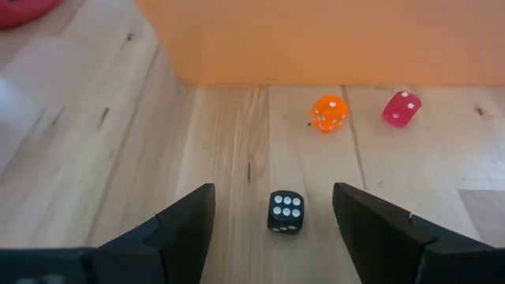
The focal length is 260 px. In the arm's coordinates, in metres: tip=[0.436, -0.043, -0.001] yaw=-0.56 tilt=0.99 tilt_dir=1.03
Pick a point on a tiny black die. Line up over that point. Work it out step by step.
Tiny black die: at (285, 211)
Spot straight below the gripper: (277, 189)
Gap right in the image ≈ 0.003 m
Gap up in the image ≈ -0.010 m
Image right, in the arm's axes = (cos(yaw), sin(yaw)) = (cos(-0.56), sin(-0.56)) = (0.847, -0.531)
Image up, in the arm's axes = (-sin(yaw), cos(yaw)) = (0.531, 0.847)
Move = gap right × image right + gap up × image up = 0.003 × (0.847, -0.531) + (-0.010) × (0.531, 0.847) = (-0.003, -0.010) m
Target = tip + move = (0.436, -0.043) + (-0.003, -0.010) = (0.433, -0.053) m
Length of the move = √((-0.003)² + (-0.010)²) = 0.010 m
Already lined up (within 0.02 m)? 0.010 < 0.02, so yes
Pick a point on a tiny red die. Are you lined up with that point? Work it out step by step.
Tiny red die: at (401, 108)
Spot straight below the gripper: (277, 189)
Gap right in the image ≈ 0.066 m
Gap up in the image ≈ 0.044 m
Image right, in the arm's axes = (cos(yaw), sin(yaw)) = (cos(-0.56), sin(-0.56)) = (0.847, -0.531)
Image up, in the arm's axes = (-sin(yaw), cos(yaw)) = (0.531, 0.847)
Move = gap right × image right + gap up × image up = 0.066 × (0.847, -0.531) + 0.044 × (0.531, 0.847) = (0.079, 0.002) m
Target = tip + move = (0.436, -0.043) + (0.079, 0.002) = (0.515, -0.041) m
Length of the move = √(0.079² + 0.002²) = 0.079 m
Lined up (within 0.02 m)? 0.079 ≥ 0.02, so no
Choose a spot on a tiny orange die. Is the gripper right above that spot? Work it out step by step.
Tiny orange die: at (329, 113)
Spot straight below the gripper: (277, 189)
Gap right in the image ≈ 0.028 m
Gap up in the image ≈ 0.040 m
Image right, in the arm's axes = (cos(yaw), sin(yaw)) = (cos(-0.56), sin(-0.56)) = (0.847, -0.531)
Image up, in the arm's axes = (-sin(yaw), cos(yaw)) = (0.531, 0.847)
Move = gap right × image right + gap up × image up = 0.028 × (0.847, -0.531) + 0.040 × (0.531, 0.847) = (0.045, 0.019) m
Target = tip + move = (0.436, -0.043) + (0.045, 0.019) = (0.481, -0.024) m
Length of the move = √(0.045² + 0.019²) = 0.049 m
Lined up (within 0.02 m)? 0.049 ≥ 0.02, so no
